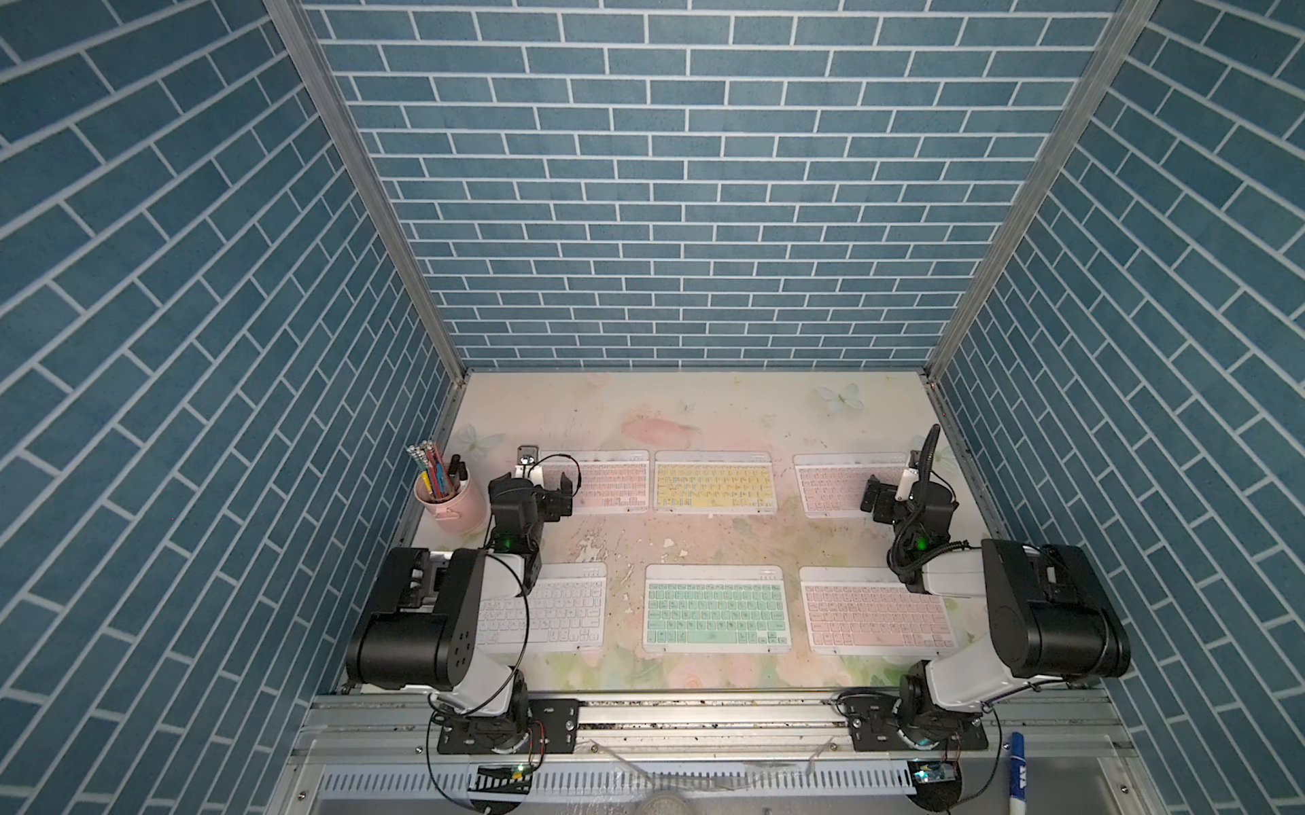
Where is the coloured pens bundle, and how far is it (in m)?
(441, 482), 0.883 m
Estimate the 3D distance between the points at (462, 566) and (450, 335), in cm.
83.4
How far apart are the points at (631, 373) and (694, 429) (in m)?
0.26
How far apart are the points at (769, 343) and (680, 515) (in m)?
0.49
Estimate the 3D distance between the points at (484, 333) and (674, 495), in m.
0.60
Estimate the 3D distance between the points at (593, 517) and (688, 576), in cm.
22.0
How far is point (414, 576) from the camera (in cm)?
52.1
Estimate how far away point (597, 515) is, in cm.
99.0
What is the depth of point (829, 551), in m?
0.94
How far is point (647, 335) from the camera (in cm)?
119.3
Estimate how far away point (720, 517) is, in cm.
98.4
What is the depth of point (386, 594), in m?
0.48
